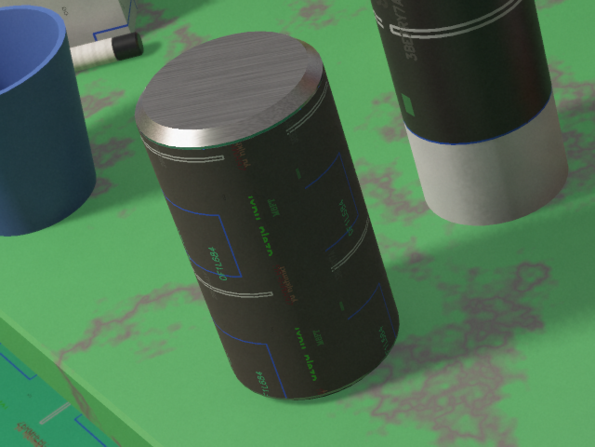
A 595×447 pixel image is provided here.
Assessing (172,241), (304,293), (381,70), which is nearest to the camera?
(304,293)

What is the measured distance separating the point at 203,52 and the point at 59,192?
0.591ft

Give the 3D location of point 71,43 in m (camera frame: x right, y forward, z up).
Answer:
(-0.118, 0.843, 0.094)

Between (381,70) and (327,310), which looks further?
(381,70)

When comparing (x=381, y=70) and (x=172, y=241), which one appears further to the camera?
(x=381, y=70)

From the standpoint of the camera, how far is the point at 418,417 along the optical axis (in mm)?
566

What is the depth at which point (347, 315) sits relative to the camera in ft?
1.861

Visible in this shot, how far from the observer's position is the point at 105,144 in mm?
768

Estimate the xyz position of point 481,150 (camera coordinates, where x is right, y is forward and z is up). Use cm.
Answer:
(7.0, 61.9, 2.8)

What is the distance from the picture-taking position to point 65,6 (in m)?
0.831

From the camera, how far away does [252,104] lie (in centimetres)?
52.3

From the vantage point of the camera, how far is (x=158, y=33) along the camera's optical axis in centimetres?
84.2

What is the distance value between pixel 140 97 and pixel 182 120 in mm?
29

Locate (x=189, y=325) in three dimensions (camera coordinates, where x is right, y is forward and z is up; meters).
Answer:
(-0.043, 0.641, -0.040)

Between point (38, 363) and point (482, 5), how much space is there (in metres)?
0.240

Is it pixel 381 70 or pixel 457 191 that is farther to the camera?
pixel 381 70

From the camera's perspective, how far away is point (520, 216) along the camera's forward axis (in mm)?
639

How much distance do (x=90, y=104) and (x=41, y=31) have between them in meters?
0.079

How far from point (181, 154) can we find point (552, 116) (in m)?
0.176

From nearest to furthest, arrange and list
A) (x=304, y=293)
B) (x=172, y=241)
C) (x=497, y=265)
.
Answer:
1. (x=304, y=293)
2. (x=497, y=265)
3. (x=172, y=241)

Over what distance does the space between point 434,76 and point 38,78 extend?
0.585ft

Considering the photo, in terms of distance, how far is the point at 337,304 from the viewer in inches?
22.15

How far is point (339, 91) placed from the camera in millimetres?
750
